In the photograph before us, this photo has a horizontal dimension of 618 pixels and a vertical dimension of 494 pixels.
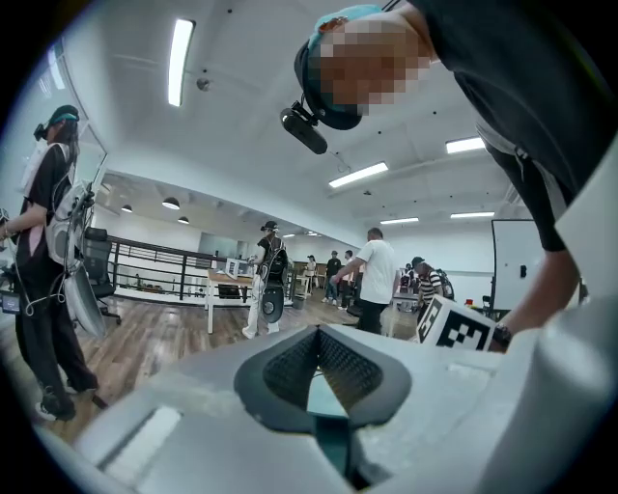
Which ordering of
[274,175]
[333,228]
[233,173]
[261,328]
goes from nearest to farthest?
1. [261,328]
2. [233,173]
3. [274,175]
4. [333,228]

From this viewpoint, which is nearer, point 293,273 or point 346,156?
point 346,156

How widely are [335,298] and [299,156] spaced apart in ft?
12.491

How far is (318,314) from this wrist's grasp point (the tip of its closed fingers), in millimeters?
3212

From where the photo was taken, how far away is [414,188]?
2898 mm

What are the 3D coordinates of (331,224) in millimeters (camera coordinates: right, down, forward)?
(586, -769, 4244)

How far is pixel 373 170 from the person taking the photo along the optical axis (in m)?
2.021

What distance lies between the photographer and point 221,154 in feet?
7.440

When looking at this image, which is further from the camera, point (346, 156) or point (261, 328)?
point (346, 156)

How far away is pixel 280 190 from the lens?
3163mm

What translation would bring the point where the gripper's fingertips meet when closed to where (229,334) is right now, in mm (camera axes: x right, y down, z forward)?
(-1066, 1028, 1458)

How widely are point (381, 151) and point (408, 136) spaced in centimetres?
58.1

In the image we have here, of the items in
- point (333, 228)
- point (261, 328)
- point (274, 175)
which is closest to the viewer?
point (261, 328)

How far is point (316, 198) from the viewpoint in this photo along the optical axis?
3.848 metres

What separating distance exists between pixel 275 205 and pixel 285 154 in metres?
1.177

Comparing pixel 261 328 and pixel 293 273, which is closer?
pixel 261 328

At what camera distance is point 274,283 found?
1658 mm

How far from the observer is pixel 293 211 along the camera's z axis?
11.101 ft

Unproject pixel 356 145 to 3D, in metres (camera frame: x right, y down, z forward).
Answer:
(0.831, -1.953, 2.293)

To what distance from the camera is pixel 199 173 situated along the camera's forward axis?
2051mm

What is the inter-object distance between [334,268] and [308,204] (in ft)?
6.429

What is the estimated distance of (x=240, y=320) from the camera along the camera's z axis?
2.035 metres

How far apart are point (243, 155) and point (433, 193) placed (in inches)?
173.87

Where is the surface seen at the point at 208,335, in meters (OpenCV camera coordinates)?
(-1.259, 1.035, 1.396)

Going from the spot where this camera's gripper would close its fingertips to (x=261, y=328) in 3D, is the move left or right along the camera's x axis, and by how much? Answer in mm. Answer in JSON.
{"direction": "left", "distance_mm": 761}

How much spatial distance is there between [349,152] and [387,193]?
154.9 centimetres

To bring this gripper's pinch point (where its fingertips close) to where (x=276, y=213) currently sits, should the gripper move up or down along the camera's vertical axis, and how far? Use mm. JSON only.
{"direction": "up", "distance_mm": 861}
